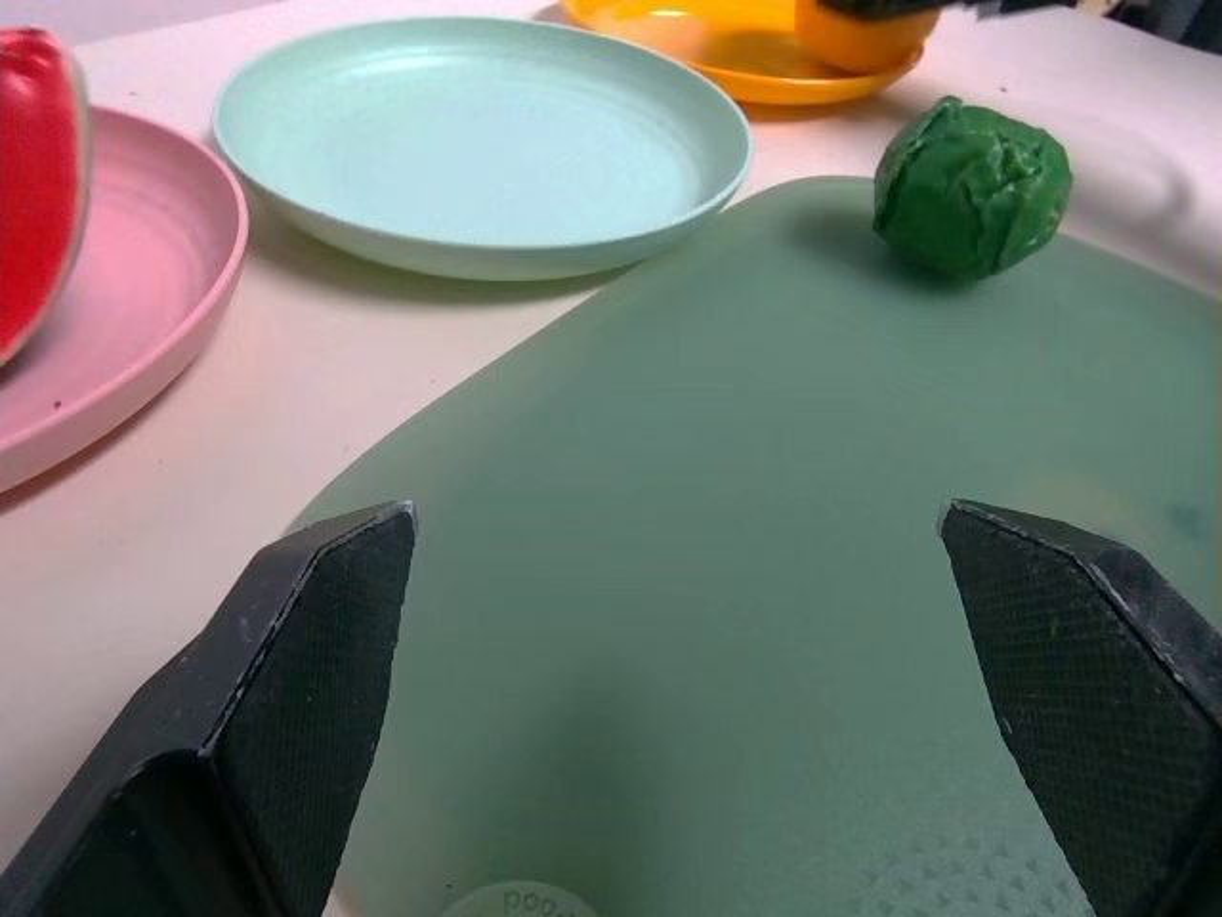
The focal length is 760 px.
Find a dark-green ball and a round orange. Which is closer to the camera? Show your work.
Dark-green ball: pixel (974, 182), depth ≈ 23.2 cm
Round orange: pixel (860, 46), depth ≈ 38.3 cm
Compare the depths: 23.2 < 38.3
Answer: dark-green ball
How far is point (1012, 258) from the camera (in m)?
0.25
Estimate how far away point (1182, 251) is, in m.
0.30
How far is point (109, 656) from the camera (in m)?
0.15
